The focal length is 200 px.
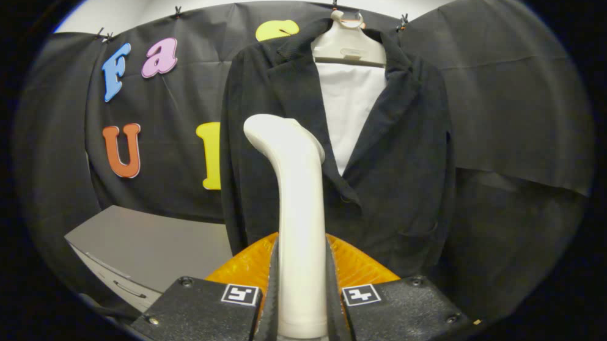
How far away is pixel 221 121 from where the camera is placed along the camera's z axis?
296 mm

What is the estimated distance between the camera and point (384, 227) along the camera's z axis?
290 millimetres

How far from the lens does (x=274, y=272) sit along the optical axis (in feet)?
0.30

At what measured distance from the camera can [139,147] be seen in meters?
0.65

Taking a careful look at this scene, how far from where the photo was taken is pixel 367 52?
260 mm

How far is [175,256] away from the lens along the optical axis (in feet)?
1.07

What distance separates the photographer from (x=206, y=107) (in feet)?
2.15

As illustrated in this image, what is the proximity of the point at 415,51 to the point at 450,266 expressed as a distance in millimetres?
904

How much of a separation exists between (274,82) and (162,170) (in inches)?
29.21

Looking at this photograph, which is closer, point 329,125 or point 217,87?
point 329,125

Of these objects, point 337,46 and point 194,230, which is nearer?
point 337,46

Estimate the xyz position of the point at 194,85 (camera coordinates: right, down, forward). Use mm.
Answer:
(-434, -377, 620)

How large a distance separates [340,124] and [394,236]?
9.23 inches

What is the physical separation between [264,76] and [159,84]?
0.70m

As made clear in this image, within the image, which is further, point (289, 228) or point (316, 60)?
point (316, 60)

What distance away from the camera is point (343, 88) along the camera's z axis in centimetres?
27.6

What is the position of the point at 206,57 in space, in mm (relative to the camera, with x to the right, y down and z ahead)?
(-395, -513, 591)

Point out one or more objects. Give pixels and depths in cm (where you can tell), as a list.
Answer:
- dark jacket (398, 166): 27.2 cm
- pale hanger (346, 44)
- steamer (296, 209)
- grey desk (154, 245): 33.4 cm
